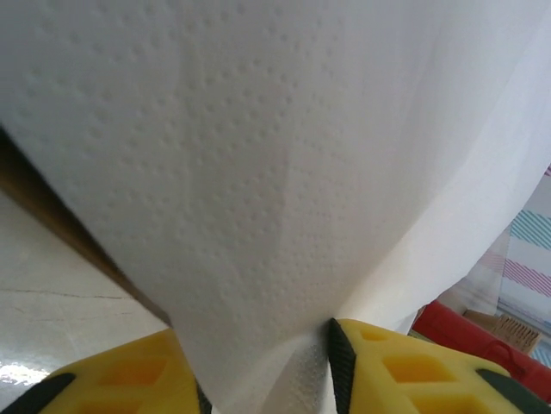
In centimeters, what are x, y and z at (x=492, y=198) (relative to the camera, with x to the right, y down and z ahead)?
(8.1, -0.3, 12.3)

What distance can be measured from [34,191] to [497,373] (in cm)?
7.9

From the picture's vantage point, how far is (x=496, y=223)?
13.2 cm

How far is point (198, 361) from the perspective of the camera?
0.06 m

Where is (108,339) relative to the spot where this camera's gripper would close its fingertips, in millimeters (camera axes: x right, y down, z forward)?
(-54, 8, 18)

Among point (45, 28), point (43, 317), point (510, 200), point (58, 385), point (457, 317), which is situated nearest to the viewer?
point (45, 28)

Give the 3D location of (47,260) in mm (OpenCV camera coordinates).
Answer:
(-59, 14, 89)

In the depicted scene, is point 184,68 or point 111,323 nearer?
point 184,68

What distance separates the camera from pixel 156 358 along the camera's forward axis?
2.71 inches

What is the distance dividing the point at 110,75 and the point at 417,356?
0.07 m

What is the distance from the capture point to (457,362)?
0.212 ft

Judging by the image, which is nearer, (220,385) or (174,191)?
(174,191)

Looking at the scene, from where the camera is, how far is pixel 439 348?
0.07m

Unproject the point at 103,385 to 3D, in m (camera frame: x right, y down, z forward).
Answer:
(-0.030, 0.032, 0.059)

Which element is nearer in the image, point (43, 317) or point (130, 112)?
point (130, 112)

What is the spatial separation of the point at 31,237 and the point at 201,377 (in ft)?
0.18

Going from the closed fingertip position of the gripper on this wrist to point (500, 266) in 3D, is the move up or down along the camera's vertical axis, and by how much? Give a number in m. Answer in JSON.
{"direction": "down", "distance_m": 0.060}

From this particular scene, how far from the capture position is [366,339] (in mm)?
76

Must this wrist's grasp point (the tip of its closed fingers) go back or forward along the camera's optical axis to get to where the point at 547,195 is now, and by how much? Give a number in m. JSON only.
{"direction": "forward", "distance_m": 0.342}

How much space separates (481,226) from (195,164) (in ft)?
0.40

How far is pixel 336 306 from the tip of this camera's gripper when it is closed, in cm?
2.0

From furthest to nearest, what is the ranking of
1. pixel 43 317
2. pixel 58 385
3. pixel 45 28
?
pixel 43 317 > pixel 58 385 > pixel 45 28

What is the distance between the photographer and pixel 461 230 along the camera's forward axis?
118 mm

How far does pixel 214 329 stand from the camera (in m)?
0.06

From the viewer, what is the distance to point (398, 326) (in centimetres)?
12.0

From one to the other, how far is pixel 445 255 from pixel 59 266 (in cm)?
12.2

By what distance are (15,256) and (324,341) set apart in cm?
8.2
